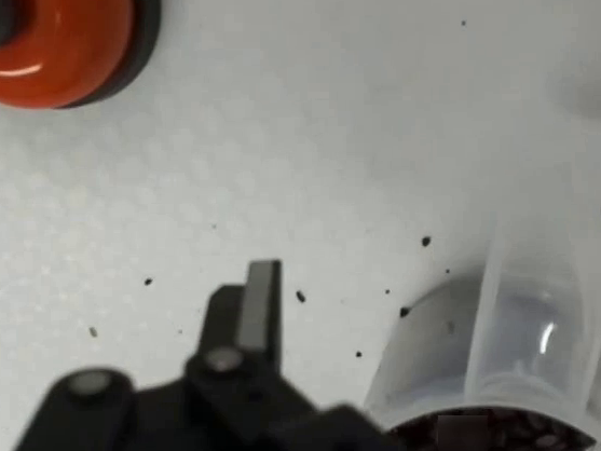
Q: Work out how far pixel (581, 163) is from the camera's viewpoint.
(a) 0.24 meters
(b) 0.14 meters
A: (a)
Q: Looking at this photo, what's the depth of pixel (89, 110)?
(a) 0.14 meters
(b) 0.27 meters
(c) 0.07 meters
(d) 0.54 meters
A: (b)
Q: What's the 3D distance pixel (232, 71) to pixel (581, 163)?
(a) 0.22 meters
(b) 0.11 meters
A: (b)
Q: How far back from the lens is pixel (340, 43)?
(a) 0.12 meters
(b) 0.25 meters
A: (b)
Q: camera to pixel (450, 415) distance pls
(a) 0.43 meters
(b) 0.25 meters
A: (b)
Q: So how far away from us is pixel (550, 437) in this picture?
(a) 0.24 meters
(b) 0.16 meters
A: (a)
